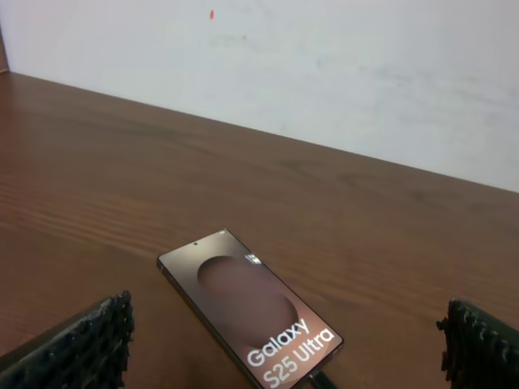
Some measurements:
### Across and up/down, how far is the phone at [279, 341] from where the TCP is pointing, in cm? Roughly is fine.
left 1; down 15

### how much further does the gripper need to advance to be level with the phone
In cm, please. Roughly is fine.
12

